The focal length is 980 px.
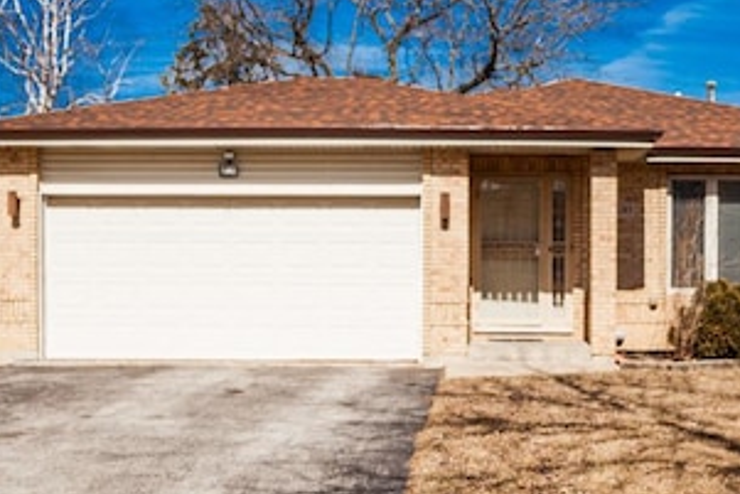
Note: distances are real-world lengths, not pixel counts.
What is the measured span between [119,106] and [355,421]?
8387mm

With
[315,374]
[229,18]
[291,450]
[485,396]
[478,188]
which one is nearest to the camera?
[291,450]

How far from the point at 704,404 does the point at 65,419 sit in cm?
669

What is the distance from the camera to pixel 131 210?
574 inches

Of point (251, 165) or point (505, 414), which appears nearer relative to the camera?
point (505, 414)

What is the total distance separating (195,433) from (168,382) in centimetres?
311

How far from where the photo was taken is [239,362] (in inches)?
552

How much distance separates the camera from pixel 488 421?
31.1ft

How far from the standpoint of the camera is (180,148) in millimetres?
14400

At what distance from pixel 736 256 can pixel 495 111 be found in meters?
4.57

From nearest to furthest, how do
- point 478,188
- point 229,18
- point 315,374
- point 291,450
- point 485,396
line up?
point 291,450 → point 485,396 → point 315,374 → point 478,188 → point 229,18

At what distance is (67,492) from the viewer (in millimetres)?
7467

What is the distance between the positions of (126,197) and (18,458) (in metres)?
6.49

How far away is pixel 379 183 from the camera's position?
46.4 ft

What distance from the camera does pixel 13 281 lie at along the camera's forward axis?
47.4 ft

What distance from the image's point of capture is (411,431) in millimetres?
9265

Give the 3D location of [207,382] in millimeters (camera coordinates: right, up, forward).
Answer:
(-2004, -1698, 12358)

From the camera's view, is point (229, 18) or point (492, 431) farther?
point (229, 18)

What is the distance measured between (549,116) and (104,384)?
24.6ft

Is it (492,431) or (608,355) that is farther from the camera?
(608,355)

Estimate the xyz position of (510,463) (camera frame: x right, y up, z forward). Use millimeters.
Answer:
(1146, -1769, 7817)

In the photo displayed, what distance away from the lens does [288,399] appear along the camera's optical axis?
437 inches

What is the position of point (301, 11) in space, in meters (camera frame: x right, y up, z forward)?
(-2.11, 7.48, 32.40)
